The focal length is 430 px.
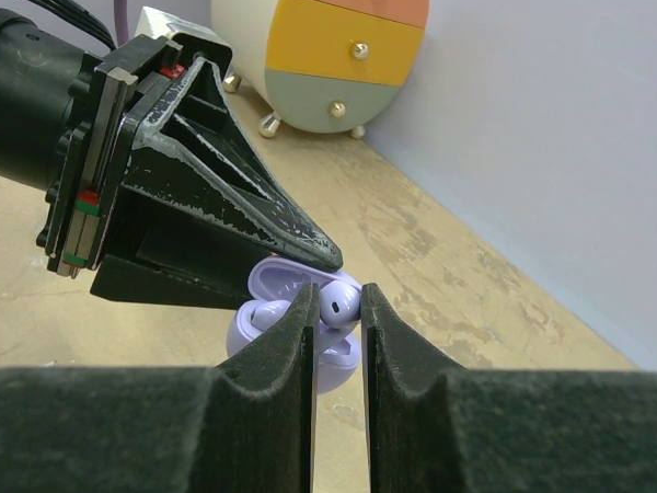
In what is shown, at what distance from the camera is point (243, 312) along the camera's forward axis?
0.15 m

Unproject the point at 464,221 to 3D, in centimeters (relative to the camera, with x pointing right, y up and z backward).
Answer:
(19.2, 3.5, -59.8)

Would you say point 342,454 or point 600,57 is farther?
point 600,57

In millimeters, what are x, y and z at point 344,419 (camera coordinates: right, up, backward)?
(11, -121, -302)

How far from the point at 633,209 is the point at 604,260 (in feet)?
0.21

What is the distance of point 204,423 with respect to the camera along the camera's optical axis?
0.04m

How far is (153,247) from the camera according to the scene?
0.519 ft

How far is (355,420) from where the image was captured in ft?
1.00

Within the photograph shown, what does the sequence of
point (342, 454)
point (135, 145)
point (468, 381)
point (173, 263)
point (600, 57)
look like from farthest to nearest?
point (600, 57) → point (342, 454) → point (173, 263) → point (135, 145) → point (468, 381)

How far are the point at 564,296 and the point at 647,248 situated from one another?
106 millimetres

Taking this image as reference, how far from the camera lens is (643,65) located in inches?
16.62

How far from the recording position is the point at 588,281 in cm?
50.3

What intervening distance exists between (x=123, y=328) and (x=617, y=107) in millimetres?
517

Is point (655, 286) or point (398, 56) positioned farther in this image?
point (398, 56)

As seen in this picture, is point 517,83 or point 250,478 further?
point 517,83

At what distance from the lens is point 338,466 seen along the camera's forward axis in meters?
0.28

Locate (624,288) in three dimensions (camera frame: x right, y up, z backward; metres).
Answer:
(0.340, -0.048, -0.477)

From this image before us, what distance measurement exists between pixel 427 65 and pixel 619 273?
1.195 ft

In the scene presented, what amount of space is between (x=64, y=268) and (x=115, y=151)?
0.188 ft

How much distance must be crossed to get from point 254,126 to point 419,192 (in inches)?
9.56

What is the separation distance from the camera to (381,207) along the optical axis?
533 mm

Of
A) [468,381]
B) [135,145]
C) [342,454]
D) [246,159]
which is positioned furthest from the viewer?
[342,454]

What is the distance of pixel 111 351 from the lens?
285 mm
